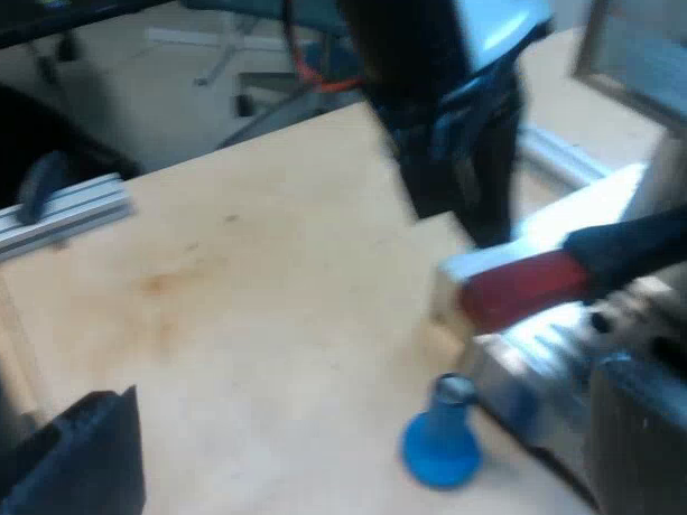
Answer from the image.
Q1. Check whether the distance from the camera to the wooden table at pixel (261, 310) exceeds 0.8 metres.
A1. no

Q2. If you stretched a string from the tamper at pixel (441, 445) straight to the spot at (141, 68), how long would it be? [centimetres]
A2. 211.3

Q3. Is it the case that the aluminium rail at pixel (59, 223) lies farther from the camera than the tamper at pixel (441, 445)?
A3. yes

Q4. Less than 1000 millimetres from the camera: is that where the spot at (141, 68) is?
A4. no

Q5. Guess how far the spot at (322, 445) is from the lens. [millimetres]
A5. 438

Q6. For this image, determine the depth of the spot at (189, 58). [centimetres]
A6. 231.1

